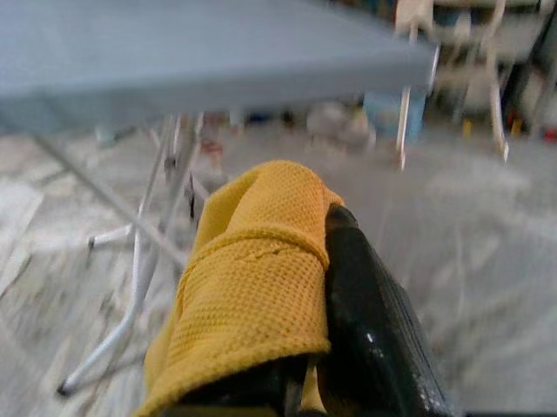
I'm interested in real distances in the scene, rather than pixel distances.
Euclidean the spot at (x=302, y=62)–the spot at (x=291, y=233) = 363 mm
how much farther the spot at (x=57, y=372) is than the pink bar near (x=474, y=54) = Not in this picture
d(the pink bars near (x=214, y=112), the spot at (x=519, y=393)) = Not found
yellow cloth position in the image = (x=247, y=279)
